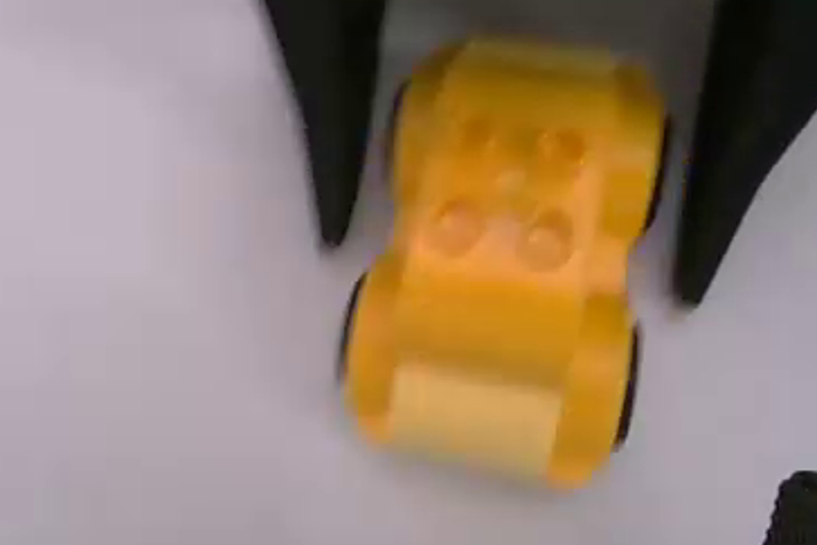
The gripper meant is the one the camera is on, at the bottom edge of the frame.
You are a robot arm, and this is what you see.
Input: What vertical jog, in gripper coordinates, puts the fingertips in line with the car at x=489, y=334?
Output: down 2.1 centimeters
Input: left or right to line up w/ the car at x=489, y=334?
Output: right
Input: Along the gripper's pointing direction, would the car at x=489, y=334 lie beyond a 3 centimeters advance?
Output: yes
